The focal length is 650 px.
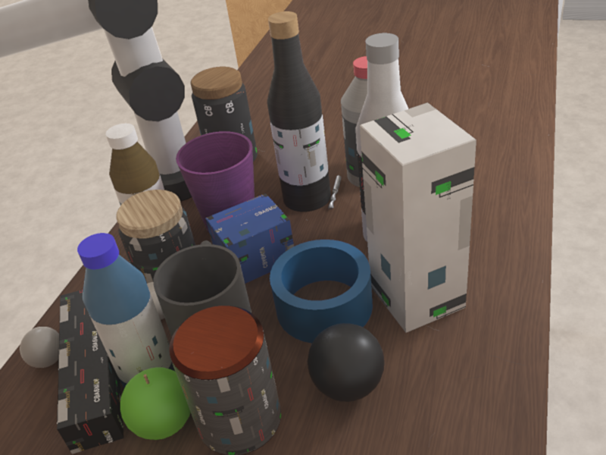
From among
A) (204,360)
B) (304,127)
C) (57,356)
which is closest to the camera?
(204,360)

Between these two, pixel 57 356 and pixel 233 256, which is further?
pixel 57 356

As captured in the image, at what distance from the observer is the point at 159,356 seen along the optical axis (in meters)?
0.59

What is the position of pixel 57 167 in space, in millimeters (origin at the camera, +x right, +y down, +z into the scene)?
(-1045, -256, 2776)

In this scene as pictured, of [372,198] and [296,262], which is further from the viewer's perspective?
[296,262]

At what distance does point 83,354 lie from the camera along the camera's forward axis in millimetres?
602

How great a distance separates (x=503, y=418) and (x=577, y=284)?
1.52 m

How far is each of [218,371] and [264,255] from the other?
0.765 ft

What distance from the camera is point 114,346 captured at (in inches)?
22.25

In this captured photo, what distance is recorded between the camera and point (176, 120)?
80.0 centimetres

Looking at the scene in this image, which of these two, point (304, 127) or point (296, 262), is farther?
point (304, 127)

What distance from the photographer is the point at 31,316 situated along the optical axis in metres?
2.08

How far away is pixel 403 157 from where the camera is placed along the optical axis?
0.51 m

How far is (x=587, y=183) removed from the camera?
2286mm

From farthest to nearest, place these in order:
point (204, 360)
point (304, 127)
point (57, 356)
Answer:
point (304, 127), point (57, 356), point (204, 360)

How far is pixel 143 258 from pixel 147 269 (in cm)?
1.5

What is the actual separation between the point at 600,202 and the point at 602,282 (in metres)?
0.39

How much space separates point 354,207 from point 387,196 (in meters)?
0.23

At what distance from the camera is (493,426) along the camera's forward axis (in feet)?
1.77

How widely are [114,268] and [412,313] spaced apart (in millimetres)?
274

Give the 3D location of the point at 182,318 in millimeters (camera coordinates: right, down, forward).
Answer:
(-104, 78, 566)

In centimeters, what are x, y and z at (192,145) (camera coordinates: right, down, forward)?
(-12.7, -9.5, 75.5)

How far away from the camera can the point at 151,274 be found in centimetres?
68.2
